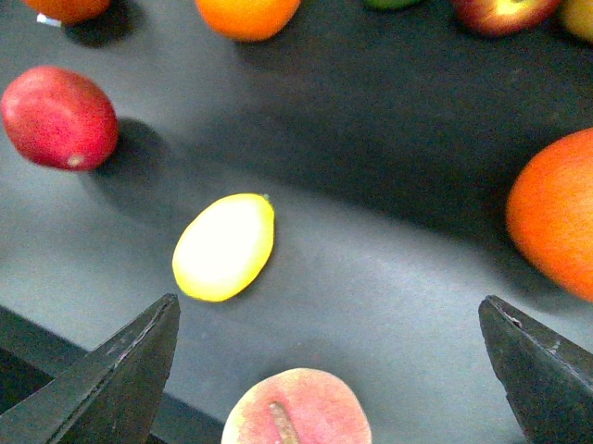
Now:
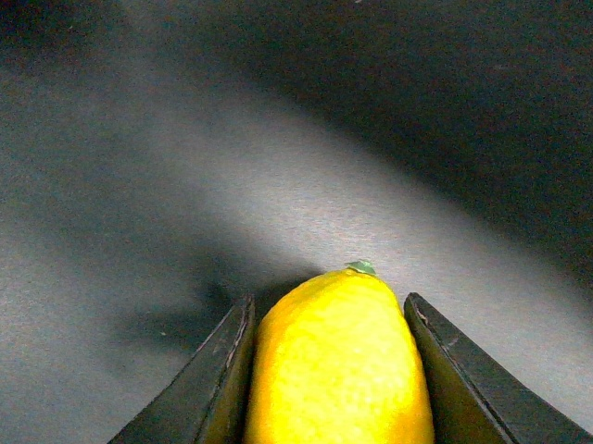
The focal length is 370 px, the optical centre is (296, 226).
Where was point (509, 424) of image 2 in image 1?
on the gripper
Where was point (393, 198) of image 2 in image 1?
[300, 212]
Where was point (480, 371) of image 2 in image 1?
on the gripper
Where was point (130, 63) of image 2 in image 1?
[181, 179]
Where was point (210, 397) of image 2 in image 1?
on the gripper
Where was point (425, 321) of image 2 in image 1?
on the gripper
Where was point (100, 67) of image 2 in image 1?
[169, 183]
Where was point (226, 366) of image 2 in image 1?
on the gripper
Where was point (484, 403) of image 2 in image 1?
on the gripper
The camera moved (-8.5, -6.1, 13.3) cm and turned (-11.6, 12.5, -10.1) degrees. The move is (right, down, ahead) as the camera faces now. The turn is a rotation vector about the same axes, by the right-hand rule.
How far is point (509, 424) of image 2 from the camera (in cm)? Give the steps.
Same point in image 1: it moves with the camera, so can't triangulate
Depth ≈ 5.9 cm
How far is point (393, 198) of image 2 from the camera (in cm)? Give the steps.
Same point in image 1: (300, 212)
Lens distortion: small
Without the rotation = (300, 212) rotated by (11.6, -12.5, 10.1) degrees = (227, 128)
Parallax in x = 227 - 393 = -166 px
Pixels from centre = 227 - 296 = -69 px
Depth = (focal length * move right - pixels from centre * move ahead) / parallax = (370 * (-8.5) - (-69) * 13.3) / (-166) = (-3145 - (-917.7)) / (-166) = -2227.3 / (-166) = 13.4 cm
